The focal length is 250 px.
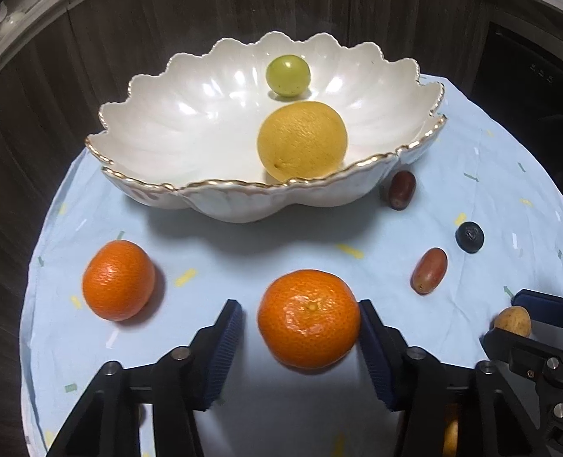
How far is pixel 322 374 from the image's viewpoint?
0.347 feet

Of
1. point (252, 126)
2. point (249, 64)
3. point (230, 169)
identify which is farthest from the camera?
point (249, 64)

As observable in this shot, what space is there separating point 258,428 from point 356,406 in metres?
0.048

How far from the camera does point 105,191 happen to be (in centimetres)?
19.3

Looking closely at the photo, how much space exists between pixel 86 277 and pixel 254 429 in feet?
0.375

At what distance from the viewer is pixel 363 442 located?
3.20 inches

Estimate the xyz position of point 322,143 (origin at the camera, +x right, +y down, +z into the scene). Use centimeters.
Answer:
(2.2, -4.7, 13.3)

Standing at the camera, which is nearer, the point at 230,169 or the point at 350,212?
the point at 350,212

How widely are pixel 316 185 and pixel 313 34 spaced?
52.0 cm

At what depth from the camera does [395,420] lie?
0.281ft

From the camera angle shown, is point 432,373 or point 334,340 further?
point 334,340

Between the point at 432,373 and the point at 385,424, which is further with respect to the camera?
the point at 385,424

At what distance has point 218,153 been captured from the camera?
0.203m

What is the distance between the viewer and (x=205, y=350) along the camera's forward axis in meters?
0.080

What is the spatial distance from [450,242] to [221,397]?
16.6cm

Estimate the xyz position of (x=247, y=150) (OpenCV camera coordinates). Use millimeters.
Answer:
(-28, -65, 202)

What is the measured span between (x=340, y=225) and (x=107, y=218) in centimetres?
18.1

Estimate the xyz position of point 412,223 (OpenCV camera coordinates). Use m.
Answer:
(0.087, -0.004, 0.154)

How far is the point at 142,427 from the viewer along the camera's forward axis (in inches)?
3.42

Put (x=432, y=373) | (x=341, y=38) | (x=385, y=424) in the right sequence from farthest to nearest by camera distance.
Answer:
(x=341, y=38) > (x=385, y=424) > (x=432, y=373)

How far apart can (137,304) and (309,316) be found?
0.294ft

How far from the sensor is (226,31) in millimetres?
392

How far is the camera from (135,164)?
0.520 feet
